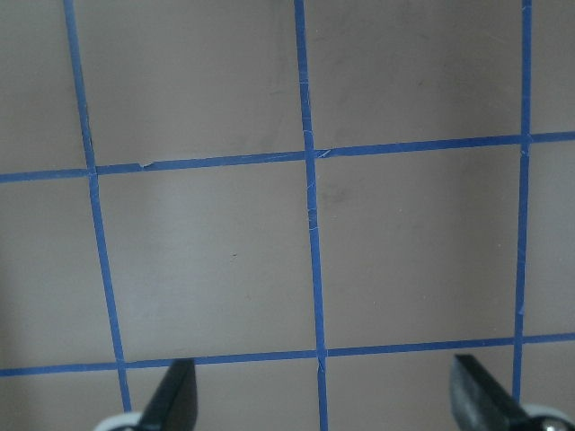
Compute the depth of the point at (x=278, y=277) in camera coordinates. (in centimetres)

About 48 cm.

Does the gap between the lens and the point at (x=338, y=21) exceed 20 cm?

Yes

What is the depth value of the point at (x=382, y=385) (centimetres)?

Somewhere near 50 cm.

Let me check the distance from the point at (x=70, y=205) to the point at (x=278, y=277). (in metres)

Roughly 0.25 m in a straight line.

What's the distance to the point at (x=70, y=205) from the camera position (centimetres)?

Close to 47 cm.

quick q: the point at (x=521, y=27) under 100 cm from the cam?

Yes

